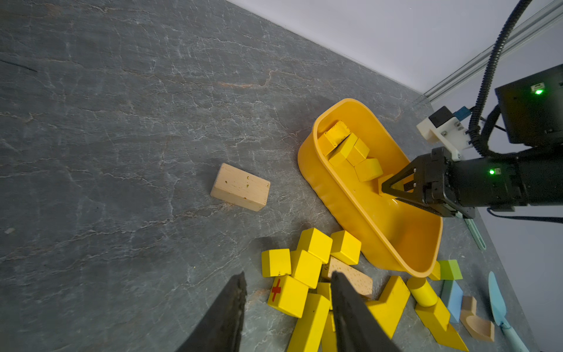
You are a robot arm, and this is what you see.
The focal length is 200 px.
How far forward is the yellow building block, measured from the fingertips along where the gripper points (centimeters)? A rough figure will do.
Answer:
6 centimeters.
Does the robot need to move its hand up or down, as its camera sees things, to point at the yellow building block?
Answer:
Down.
